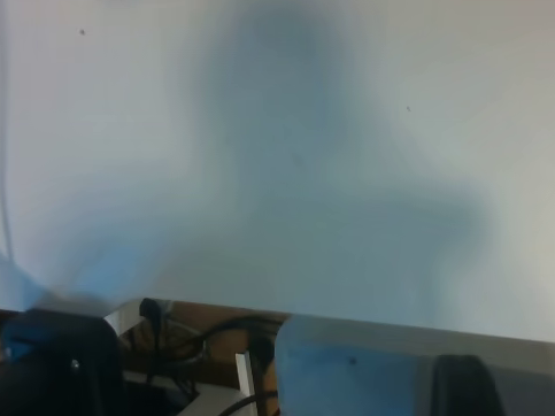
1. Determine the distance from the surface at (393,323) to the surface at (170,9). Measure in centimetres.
26.6 centimetres
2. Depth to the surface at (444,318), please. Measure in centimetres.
36.0 centimetres
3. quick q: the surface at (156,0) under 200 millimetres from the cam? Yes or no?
no
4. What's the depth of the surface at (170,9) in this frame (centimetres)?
42.3 centimetres
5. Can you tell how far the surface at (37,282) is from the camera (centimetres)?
58.2 centimetres
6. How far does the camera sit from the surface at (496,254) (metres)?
0.334 metres
